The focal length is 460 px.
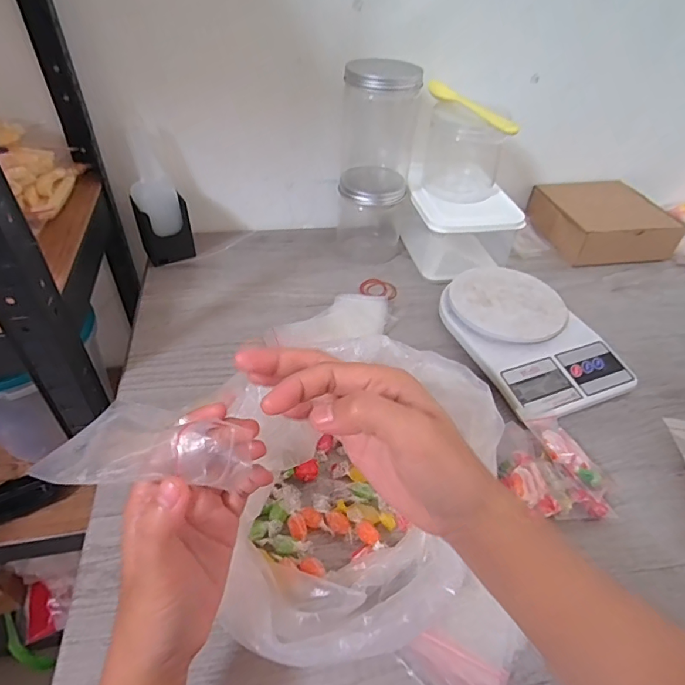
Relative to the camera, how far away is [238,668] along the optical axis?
299 millimetres

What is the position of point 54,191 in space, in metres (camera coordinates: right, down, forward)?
(-0.327, -0.172, 0.528)

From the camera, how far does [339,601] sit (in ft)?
0.959

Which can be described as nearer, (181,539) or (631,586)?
(181,539)

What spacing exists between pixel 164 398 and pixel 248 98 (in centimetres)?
40.7

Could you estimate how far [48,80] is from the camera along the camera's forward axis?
529mm

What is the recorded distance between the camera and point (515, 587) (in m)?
0.227

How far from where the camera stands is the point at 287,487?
37.8 cm

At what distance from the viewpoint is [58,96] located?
1.773 ft

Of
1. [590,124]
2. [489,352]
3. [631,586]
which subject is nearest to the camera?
[631,586]

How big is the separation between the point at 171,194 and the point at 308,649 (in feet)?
1.783

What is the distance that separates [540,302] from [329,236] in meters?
0.310

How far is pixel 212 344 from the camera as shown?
1.697 ft

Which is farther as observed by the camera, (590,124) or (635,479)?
(590,124)

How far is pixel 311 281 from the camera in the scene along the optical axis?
2.026 ft

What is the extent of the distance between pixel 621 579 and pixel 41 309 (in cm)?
51.0

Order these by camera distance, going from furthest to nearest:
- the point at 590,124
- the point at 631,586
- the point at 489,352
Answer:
the point at 590,124 > the point at 489,352 > the point at 631,586

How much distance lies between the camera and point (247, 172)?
664 millimetres

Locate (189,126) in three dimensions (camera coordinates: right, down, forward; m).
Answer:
(-0.203, -0.285, 0.613)

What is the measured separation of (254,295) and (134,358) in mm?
166

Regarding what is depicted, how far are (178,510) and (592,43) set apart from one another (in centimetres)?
92.3

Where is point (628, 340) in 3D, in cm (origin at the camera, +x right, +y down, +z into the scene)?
(35.5, -0.3, 57.5)

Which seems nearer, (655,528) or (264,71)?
(655,528)
